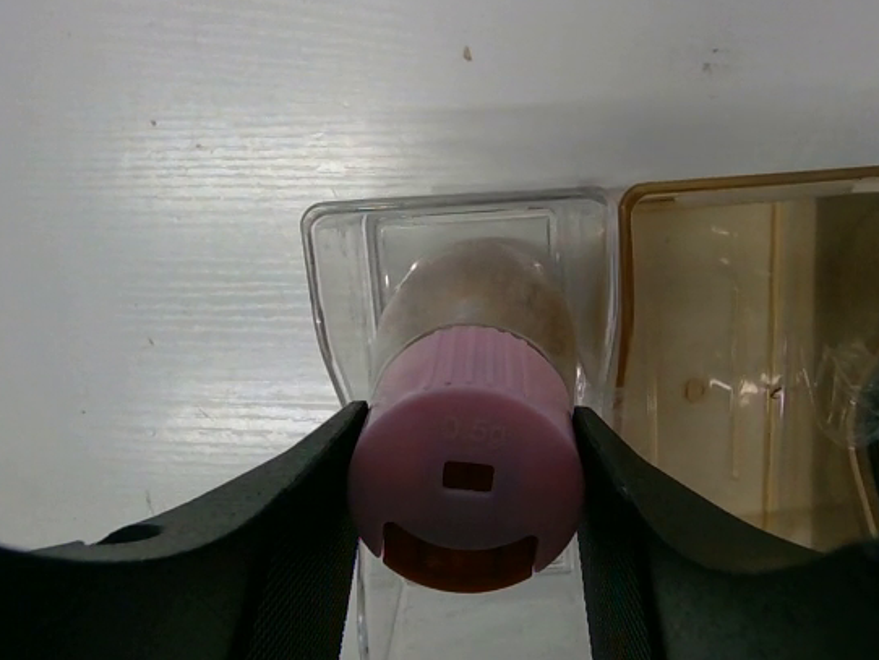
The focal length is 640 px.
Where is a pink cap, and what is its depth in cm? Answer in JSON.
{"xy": [467, 480], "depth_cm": 11.7}
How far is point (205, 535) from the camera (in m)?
0.07
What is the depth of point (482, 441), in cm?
11.4
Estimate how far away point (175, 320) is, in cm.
22.7
